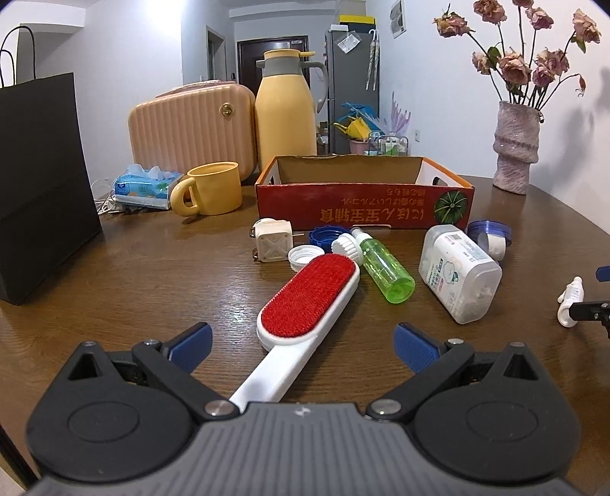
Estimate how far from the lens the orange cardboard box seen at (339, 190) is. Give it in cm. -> 37.8cm.
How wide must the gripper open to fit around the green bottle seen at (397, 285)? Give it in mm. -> 31mm.
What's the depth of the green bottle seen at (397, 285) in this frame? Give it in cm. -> 25.6cm.
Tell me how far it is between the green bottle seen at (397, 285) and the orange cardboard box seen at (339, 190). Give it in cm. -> 17.2cm.
